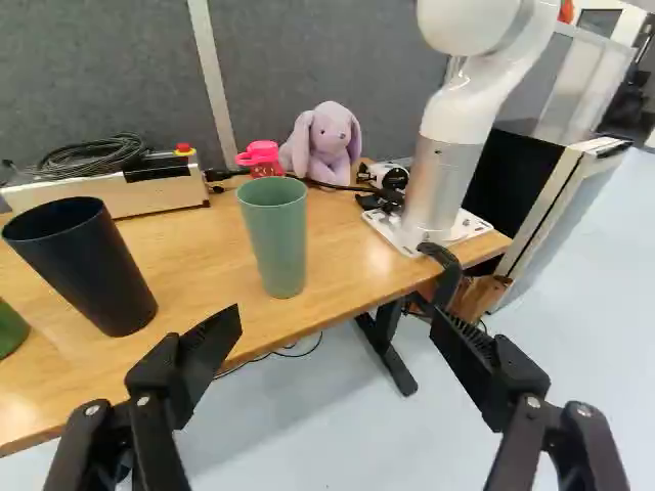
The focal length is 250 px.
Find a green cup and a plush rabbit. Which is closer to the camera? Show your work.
Green cup: pixel (273, 209), depth ≈ 27.0 cm
Plush rabbit: pixel (323, 143), depth ≈ 60.4 cm
Depths: 27.0 < 60.4
Closer to the camera: green cup
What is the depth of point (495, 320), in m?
1.180
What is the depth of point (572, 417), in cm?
9.6
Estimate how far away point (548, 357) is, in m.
1.032
